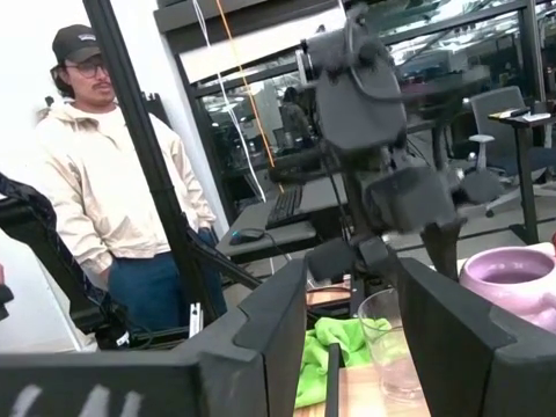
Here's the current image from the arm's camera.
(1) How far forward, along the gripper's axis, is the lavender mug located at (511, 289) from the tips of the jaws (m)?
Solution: 0.161m.
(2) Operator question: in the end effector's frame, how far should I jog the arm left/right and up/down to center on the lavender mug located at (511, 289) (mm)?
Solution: 141mm right, 109mm down.
